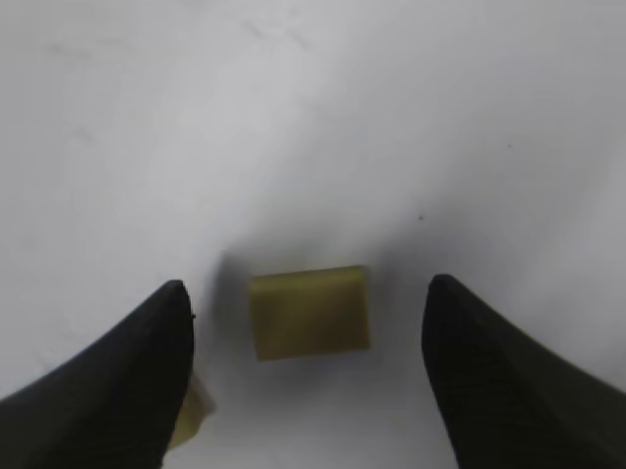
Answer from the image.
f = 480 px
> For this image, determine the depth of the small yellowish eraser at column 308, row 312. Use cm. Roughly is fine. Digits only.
12
